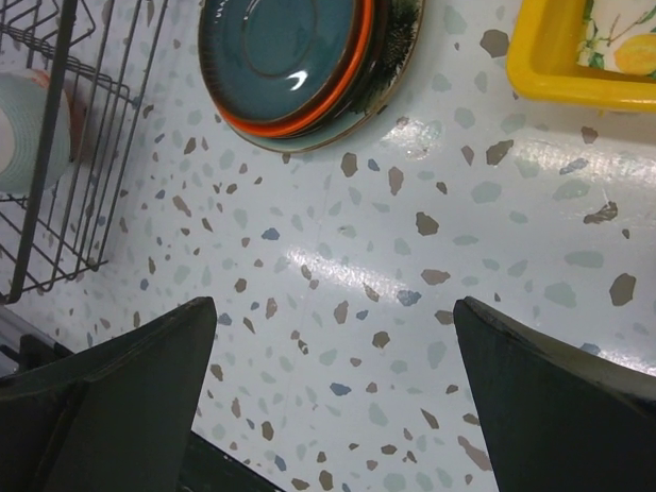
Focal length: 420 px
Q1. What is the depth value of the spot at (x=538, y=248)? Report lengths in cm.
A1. About 26.8 cm

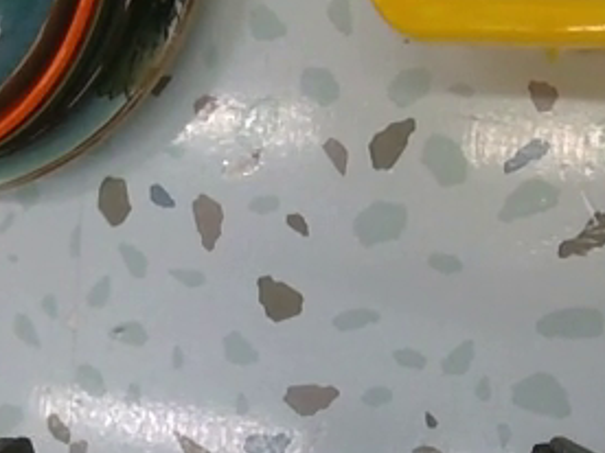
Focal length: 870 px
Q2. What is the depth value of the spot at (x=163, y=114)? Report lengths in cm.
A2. About 33.5 cm

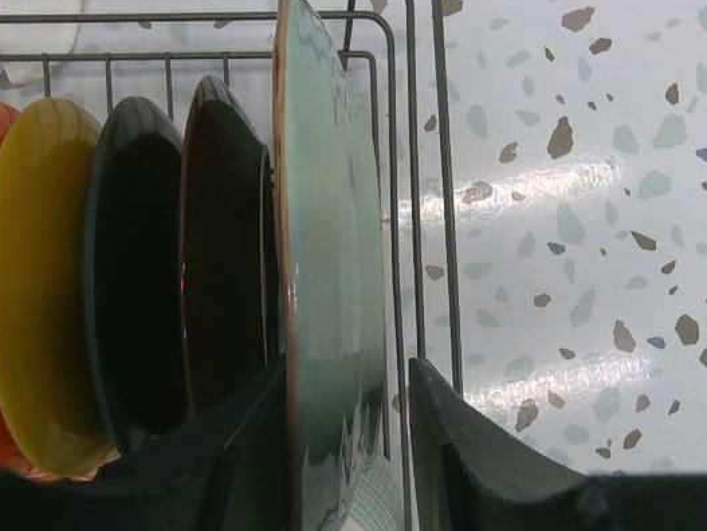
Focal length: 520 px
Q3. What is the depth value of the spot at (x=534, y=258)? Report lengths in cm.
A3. About 30.1 cm

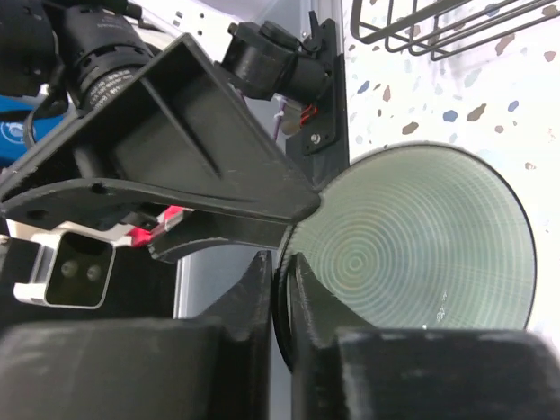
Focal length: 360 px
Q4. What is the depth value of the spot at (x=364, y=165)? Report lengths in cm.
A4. About 14.2 cm

